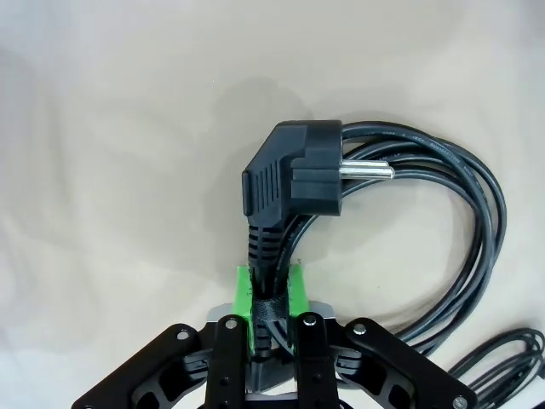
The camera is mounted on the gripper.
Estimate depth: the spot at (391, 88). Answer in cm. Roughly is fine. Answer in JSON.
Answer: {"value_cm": 13}
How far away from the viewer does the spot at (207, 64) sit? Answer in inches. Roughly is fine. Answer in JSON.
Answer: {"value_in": 5}
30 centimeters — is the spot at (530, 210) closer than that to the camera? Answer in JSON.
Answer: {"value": true}
